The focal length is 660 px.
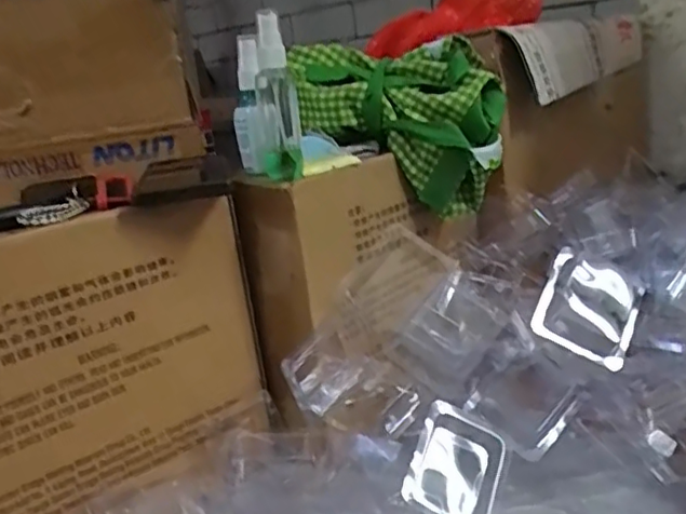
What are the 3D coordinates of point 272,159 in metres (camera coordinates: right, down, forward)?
(-0.061, -0.085, 0.576)

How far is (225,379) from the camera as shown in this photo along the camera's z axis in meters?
0.594

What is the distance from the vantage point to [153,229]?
1.749 feet

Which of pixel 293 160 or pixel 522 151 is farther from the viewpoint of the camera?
pixel 522 151

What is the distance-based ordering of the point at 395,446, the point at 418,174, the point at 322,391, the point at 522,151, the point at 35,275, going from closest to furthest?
the point at 35,275 < the point at 395,446 < the point at 322,391 < the point at 418,174 < the point at 522,151

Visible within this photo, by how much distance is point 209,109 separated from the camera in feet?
5.441

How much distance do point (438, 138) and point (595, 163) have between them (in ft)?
1.118

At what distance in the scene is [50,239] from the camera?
1.562 feet

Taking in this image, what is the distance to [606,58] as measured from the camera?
788 mm

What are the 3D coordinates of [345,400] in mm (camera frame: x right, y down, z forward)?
(2, 125, 582)

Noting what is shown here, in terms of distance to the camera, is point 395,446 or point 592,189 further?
point 592,189

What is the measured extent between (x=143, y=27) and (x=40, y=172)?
19.7 cm

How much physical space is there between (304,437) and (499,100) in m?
0.359

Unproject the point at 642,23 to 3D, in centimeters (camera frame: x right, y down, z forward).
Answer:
(40.7, -31.8, 90.4)

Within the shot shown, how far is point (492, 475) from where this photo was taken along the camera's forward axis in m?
0.542

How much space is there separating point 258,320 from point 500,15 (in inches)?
17.17

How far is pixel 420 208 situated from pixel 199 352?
26.0cm

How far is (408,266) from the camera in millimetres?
674

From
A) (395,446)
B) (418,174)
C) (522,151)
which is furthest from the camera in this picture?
(522,151)

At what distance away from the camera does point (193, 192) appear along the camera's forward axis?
0.522 meters

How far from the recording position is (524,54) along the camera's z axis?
67.8 centimetres

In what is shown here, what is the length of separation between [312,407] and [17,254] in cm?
26.1

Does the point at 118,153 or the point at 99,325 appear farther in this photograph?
the point at 118,153
